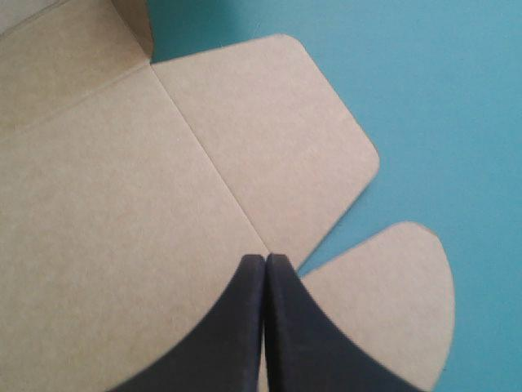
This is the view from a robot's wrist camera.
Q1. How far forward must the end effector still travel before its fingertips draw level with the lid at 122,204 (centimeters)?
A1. approx. 13.7 centimeters

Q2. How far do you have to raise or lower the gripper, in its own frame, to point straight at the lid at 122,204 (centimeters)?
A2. down: 3.7 centimeters

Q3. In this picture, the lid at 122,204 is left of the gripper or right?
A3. left

